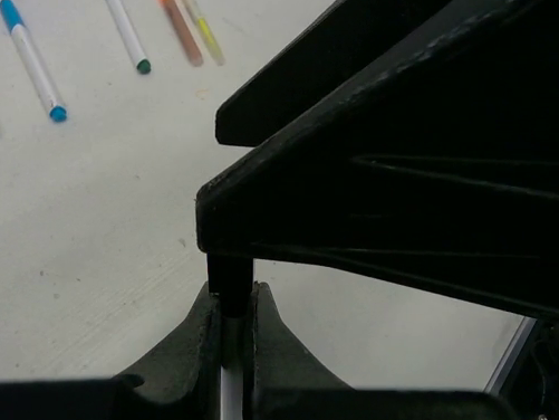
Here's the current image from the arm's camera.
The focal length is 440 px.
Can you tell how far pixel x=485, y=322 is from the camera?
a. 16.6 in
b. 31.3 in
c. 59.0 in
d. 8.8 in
a.
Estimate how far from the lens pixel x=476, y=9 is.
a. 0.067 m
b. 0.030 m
a.
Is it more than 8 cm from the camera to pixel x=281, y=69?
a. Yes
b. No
a.
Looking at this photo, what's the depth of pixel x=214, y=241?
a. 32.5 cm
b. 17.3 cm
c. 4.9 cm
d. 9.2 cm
d.
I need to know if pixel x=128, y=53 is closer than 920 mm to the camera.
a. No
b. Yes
b.
